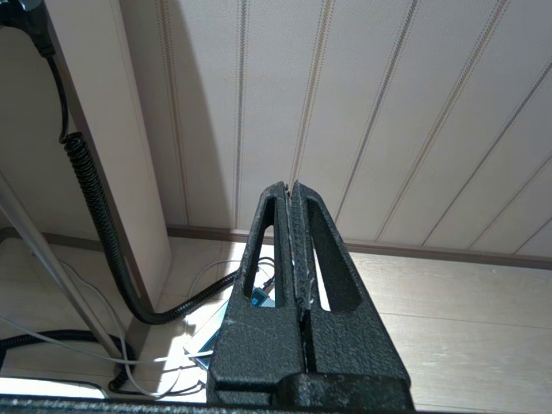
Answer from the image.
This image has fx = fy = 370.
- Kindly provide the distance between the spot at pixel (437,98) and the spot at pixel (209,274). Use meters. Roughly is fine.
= 0.68
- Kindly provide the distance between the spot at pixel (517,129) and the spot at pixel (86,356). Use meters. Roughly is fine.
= 0.97
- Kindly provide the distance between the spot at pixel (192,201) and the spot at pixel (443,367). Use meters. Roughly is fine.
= 0.70
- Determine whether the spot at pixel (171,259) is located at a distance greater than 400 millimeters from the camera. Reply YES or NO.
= YES
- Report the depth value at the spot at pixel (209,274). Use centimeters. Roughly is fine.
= 99
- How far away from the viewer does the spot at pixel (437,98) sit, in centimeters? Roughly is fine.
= 61
